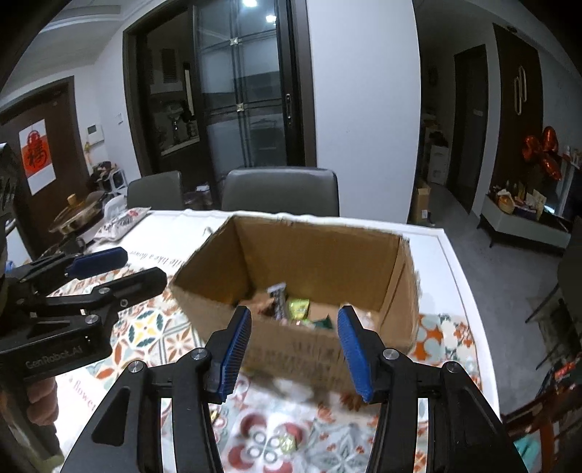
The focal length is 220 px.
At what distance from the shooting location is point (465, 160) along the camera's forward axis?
6.817 feet

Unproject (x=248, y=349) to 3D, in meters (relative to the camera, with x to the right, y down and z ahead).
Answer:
(-0.048, 0.104, 0.217)

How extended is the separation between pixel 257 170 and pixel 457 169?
118.90 inches

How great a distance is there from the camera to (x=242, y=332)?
0.339 feet

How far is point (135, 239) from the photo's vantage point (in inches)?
23.22

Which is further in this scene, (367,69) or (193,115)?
(193,115)

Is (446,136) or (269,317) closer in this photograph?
(269,317)

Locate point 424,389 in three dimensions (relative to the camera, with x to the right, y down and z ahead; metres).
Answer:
(0.050, 0.053, 0.063)

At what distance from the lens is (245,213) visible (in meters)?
0.638

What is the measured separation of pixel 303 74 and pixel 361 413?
136.2 cm

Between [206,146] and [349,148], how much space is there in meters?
1.016

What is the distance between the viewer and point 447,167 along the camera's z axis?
2.583 m

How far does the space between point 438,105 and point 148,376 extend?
406.3cm

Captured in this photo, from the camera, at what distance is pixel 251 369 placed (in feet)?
0.883

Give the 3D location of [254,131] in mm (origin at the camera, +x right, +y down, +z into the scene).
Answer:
(-266, -786, 1316)

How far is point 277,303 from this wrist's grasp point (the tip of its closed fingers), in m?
0.198

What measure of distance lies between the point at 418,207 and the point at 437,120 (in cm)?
267.7

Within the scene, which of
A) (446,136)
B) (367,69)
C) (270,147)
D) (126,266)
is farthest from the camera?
(446,136)

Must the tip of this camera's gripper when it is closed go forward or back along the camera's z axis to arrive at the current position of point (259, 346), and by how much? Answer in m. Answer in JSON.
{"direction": "forward", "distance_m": 0.069}

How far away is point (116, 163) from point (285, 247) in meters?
2.293

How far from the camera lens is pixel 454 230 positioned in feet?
5.872

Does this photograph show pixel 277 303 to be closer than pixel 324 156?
Yes

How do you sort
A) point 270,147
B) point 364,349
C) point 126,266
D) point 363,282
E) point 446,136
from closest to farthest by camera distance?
point 364,349
point 363,282
point 126,266
point 270,147
point 446,136

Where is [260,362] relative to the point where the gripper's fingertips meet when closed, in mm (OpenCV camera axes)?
(-40, 92, 104)

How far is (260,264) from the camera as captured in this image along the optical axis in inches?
13.44

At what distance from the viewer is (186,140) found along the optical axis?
8.717 feet

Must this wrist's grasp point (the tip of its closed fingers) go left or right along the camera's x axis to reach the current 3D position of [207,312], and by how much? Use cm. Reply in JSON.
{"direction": "left", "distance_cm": 8.1}
